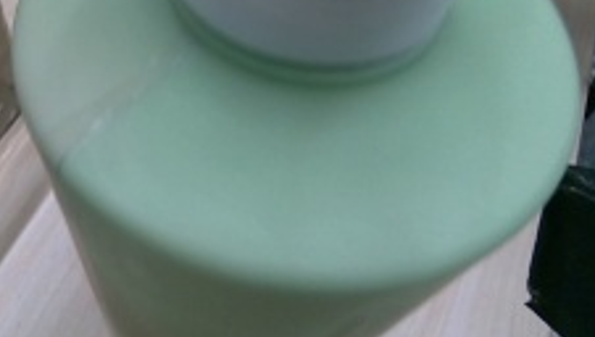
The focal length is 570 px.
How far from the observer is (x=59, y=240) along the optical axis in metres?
0.241

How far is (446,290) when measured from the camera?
267 millimetres

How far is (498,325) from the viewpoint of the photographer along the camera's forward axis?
263mm

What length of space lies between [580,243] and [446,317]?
0.181 meters

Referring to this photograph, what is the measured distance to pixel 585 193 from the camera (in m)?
0.087

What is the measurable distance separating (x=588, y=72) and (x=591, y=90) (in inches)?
0.51

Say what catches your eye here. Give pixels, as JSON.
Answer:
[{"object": "bottle", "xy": [275, 180]}]

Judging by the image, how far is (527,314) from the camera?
26.9 centimetres

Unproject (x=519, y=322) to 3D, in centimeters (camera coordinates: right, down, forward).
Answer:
(9.4, 6.6, 26.6)

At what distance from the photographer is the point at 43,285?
0.229 meters

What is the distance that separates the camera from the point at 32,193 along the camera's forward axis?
24.9cm

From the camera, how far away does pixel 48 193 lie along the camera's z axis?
251 millimetres

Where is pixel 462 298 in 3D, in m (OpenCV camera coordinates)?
(0.070, 0.057, 0.266)
